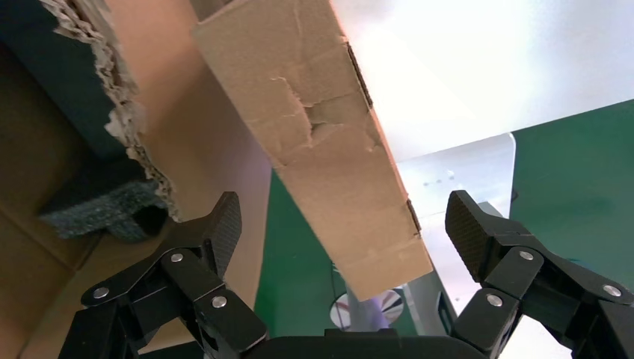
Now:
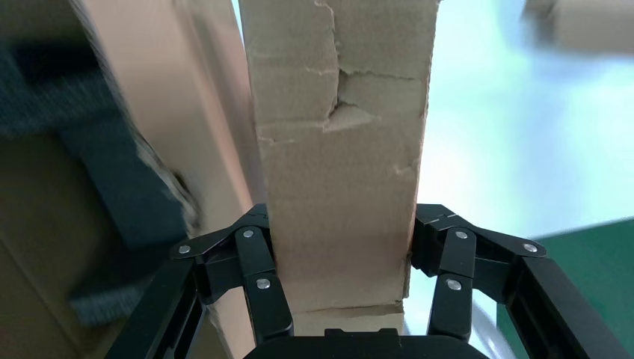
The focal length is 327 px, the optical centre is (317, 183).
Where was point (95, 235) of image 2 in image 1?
[56, 144]
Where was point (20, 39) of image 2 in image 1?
out of view
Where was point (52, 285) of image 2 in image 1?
[14, 200]
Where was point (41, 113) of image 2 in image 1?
out of view
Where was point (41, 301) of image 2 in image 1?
[3, 217]
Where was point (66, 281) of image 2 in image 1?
[32, 196]
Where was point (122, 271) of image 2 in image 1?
[95, 182]
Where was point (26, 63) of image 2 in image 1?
out of view
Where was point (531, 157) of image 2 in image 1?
out of view
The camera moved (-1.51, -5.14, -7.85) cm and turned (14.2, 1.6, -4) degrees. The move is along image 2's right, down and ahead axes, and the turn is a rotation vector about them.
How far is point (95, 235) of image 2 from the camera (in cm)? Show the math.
Match in image 1: (56, 144)
Lens distortion: small
Corrected for the turn = (56, 144) rotated by (-14.2, -1.6, 4) degrees = (43, 207)
Shift in x = 43 - 95 = -52 px
Pixels from centre = 43 - 317 = -274 px
Depth = (focal length * move right - pixels from centre * move ahead) / shift = (327 * (-1.51) - (-274) * (-7.85)) / (-52) = (-493.77 - 2150.9) / (-52) = -2644.67 / (-52) = 50.9 cm
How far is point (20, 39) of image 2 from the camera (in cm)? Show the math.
Match in image 1: out of view, so can't triangulate
Depth ≈ 37.2 cm
